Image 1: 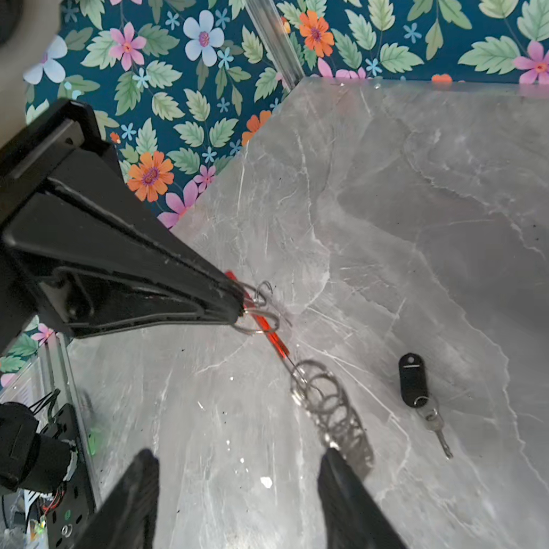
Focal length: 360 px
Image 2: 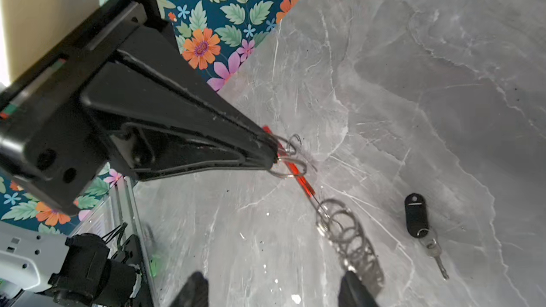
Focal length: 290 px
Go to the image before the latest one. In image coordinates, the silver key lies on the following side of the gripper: right.
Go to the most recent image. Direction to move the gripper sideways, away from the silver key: left.
